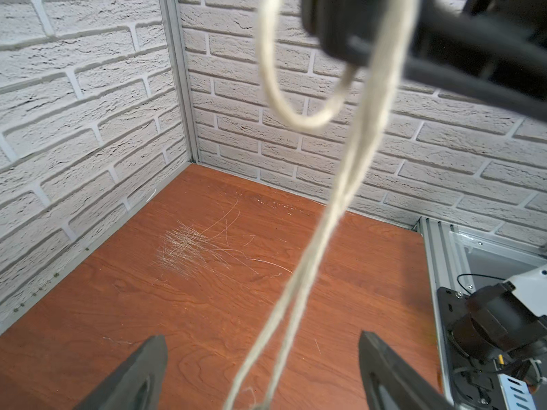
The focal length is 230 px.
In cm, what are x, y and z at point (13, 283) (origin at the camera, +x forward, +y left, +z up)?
(38.8, 46.7, -13.1)

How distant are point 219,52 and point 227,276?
506 mm

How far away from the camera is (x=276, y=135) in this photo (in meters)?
0.651

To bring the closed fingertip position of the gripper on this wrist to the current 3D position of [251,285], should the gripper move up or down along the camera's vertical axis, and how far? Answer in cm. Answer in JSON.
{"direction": "down", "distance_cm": 10.2}

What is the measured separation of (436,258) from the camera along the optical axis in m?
0.549

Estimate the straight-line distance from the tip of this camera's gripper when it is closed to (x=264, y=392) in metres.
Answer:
0.331

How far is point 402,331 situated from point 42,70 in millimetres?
736

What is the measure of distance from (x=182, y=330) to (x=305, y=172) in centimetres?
48.7

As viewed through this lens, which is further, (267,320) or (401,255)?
(401,255)

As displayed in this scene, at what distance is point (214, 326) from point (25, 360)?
0.976ft

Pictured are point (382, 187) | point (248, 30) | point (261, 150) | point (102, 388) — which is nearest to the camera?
point (102, 388)

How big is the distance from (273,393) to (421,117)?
57.0 cm

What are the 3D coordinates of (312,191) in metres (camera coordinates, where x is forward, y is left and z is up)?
(0.714, -0.118, 0.039)

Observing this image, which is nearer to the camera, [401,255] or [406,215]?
[401,255]

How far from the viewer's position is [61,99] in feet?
1.270

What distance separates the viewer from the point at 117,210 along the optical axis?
559 millimetres

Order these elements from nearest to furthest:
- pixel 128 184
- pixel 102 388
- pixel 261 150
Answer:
pixel 102 388 < pixel 128 184 < pixel 261 150

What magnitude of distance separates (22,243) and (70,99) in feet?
0.836

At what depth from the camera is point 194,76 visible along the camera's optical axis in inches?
24.97

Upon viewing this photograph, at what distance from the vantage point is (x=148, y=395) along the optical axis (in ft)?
0.253

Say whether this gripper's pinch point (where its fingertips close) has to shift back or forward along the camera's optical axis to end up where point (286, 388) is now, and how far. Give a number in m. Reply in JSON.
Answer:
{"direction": "forward", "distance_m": 0.256}

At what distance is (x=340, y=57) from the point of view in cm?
4.3

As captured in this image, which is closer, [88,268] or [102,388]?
[102,388]

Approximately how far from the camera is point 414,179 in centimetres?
59.4

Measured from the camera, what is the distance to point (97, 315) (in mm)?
398

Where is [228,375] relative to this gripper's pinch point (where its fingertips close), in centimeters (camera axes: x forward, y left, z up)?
(26.1, 6.8, -19.9)

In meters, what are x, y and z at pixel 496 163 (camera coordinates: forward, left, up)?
(0.516, -0.476, 0.084)
